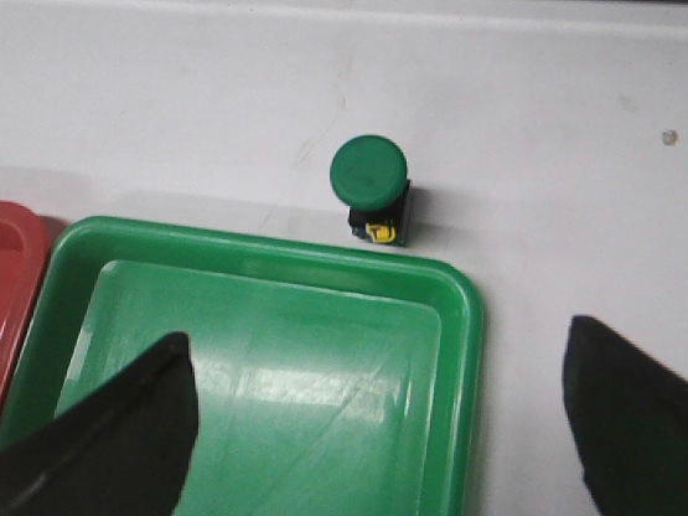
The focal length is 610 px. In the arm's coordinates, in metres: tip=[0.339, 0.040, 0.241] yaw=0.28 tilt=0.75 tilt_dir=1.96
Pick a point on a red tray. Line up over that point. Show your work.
Red tray: pixel (14, 243)
Going straight down, the gripper lands at: (433, 423)
Error right in the image: about -0.252 m
Error up in the image: about 0.112 m
Image right, in the arm's axes = (cos(yaw), sin(yaw)) = (cos(0.28), sin(0.28)) = (0.961, 0.276)
Image up, in the arm's axes = (-sin(yaw), cos(yaw)) = (-0.276, 0.961)
Move = error right * image right + error up * image up = -0.252 * (0.961, 0.276) + 0.112 * (-0.276, 0.961) = (-0.273, 0.038) m
New position = tip + move = (0.339, 0.040) + (-0.273, 0.038) = (0.066, 0.078) m
Distance to move = sqrt((-0.273)^2 + 0.038^2) = 0.276 m
Lined up before the move (within 0.02 m)? 0.276 >= 0.02, so no
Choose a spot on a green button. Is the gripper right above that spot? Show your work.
Green button: pixel (370, 165)
Going straight down, the gripper lands at: (433, 423)
Error right in the image: about -0.021 m
Error up in the image: about 0.115 m
Image right, in the arm's axes = (cos(yaw), sin(yaw)) = (cos(0.28), sin(0.28)) = (0.961, 0.276)
Image up, in the arm's axes = (-sin(yaw), cos(yaw)) = (-0.276, 0.961)
Move = error right * image right + error up * image up = -0.021 * (0.961, 0.276) + 0.115 * (-0.276, 0.961) = (-0.052, 0.105) m
New position = tip + move = (0.339, 0.040) + (-0.052, 0.105) = (0.287, 0.145) m
Distance to move = sqrt((-0.052)^2 + 0.105^2) = 0.117 m
Lined up (within 0.02 m)? 0.117 >= 0.02, so no
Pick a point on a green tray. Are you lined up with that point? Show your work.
Green tray: pixel (336, 355)
Going straight down, the gripper lands at: (433, 423)
Error right in the image: about -0.053 m
Error up in the image: about 0.038 m
Image right, in the arm's axes = (cos(yaw), sin(yaw)) = (cos(0.28), sin(0.28)) = (0.961, 0.276)
Image up, in the arm's axes = (-sin(yaw), cos(yaw)) = (-0.276, 0.961)
Move = error right * image right + error up * image up = -0.053 * (0.961, 0.276) + 0.038 * (-0.276, 0.961) = (-0.061, 0.022) m
New position = tip + move = (0.339, 0.040) + (-0.061, 0.022) = (0.278, 0.062) m
Distance to move = sqrt((-0.061)^2 + 0.022^2) = 0.065 m
Lined up (within 0.02 m)? 0.065 >= 0.02, so no
